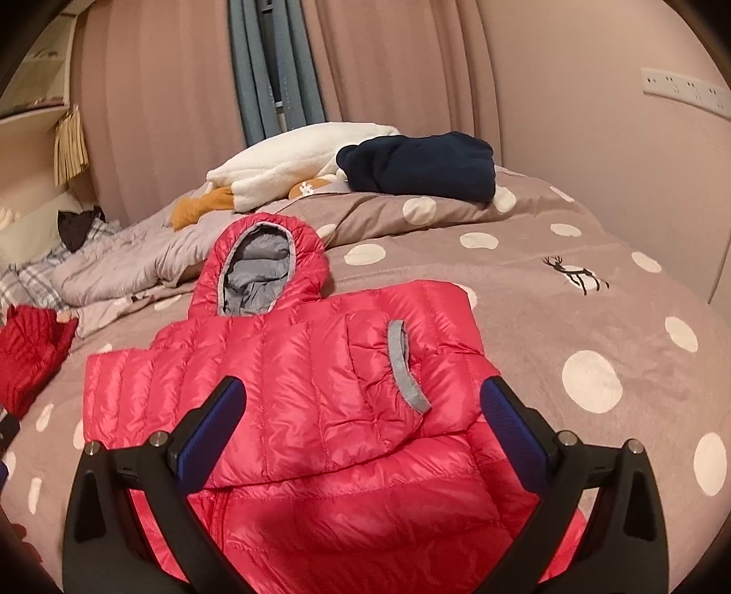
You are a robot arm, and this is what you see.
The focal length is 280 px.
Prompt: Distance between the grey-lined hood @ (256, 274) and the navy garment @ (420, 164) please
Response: Roughly 35.0cm.

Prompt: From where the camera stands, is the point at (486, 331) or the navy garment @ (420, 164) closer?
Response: The point at (486, 331).

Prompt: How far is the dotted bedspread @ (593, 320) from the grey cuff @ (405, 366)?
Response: Roughly 22.5cm.

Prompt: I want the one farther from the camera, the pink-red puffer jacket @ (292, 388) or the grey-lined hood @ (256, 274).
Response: The grey-lined hood.

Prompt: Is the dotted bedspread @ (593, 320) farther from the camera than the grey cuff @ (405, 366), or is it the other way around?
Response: The dotted bedspread.

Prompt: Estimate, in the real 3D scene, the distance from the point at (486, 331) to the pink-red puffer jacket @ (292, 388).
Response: Roughly 18.8cm.

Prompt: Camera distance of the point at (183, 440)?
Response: Roughly 6.2cm.

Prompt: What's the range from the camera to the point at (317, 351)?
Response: Roughly 21.2cm.

